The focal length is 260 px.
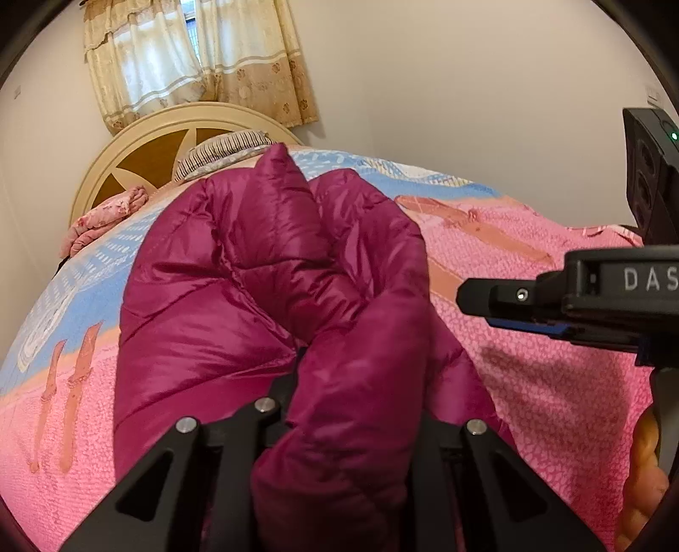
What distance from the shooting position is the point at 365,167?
61.0 centimetres

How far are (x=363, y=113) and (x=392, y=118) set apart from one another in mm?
311

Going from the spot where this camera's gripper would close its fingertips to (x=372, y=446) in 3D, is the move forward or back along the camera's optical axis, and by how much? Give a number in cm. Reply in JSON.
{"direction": "back", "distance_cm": 7.9}

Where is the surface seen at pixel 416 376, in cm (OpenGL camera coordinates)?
(2.4, -2.5, -6.9)

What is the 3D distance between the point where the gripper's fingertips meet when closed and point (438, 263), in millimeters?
182

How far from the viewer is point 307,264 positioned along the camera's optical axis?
0.121m

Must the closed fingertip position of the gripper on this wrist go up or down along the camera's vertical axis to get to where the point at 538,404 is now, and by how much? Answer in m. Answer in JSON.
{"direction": "down", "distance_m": 0.041}

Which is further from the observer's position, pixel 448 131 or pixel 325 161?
pixel 448 131

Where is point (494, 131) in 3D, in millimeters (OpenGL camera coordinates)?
(779, 759, -895)

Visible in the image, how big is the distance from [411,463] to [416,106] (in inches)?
67.45

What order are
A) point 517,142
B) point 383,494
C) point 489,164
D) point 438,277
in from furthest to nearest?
point 489,164
point 517,142
point 438,277
point 383,494

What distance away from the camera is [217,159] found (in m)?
1.189

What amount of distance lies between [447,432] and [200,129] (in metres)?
1.800

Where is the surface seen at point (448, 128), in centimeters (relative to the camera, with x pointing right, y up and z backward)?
(64.5, 89.5, -113.0)

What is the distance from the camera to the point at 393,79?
4.028 feet

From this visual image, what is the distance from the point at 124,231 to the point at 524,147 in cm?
168.4

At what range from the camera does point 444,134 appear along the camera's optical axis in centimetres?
118.5

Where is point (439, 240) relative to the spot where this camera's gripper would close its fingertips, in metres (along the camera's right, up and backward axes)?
(0.131, 0.095, -0.165)

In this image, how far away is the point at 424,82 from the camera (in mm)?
1061

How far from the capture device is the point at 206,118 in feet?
4.034

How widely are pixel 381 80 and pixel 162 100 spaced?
57.19 inches

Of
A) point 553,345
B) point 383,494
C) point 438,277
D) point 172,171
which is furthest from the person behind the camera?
point 172,171

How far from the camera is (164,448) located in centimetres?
5.0

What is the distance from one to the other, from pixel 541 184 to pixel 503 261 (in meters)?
1.052

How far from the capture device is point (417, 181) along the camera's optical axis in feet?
1.590

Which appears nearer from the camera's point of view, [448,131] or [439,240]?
[439,240]

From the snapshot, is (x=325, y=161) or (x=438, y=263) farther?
(x=325, y=161)
